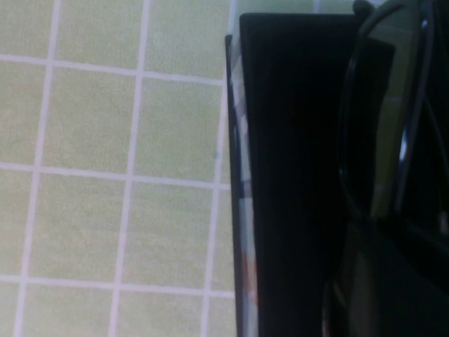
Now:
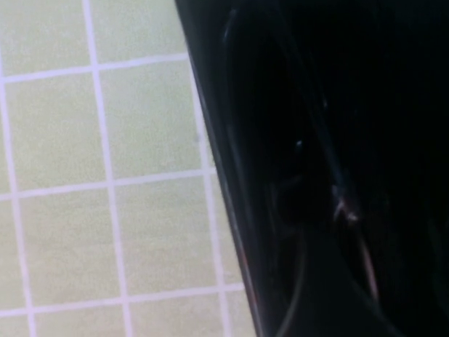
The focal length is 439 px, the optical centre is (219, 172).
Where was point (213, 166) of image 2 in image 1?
[225, 183]
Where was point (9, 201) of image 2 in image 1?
[31, 173]
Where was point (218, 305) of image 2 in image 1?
[201, 307]
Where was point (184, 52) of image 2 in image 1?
[221, 79]
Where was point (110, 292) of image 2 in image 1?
[105, 276]
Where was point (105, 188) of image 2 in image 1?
[123, 181]
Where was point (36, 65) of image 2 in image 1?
[87, 57]
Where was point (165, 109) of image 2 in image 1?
[193, 124]
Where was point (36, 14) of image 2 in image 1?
[98, 13]
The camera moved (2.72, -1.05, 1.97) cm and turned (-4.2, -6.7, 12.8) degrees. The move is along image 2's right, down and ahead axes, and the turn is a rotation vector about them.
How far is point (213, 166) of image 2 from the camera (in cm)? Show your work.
Match in image 1: (225, 183)
Lens distortion: small
Corrected for the turn = (225, 183) rotated by (4.2, 6.7, -12.8) degrees = (275, 144)
Shift in x = 275 - 213 = 62 px
Pixels from centre = 275 - 219 = 56 px
Depth = (focal length * move right - pixels from centre * move ahead) / shift = (439 * 2.72 - 56 * 1.97) / 62 = (1194.08 - 110.32) / 62 = 1083.76 / 62 = 17.5 cm
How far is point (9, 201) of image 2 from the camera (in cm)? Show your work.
Match in image 1: (31, 173)
Lens distortion: small
Corrected for the turn = (31, 173) rotated by (4.2, 6.7, -12.8) degrees = (90, 176)
Shift in x = 90 - 9 = 81 px
Pixels from centre = 90 - 219 = -129 px
Depth = (focal length * move right - pixels from centre * move ahead) / shift = (439 * 2.72 - (-129) * 1.97) / 81 = (1194.08 - (-254.13)) / 81 = 1448.21 / 81 = 17.9 cm
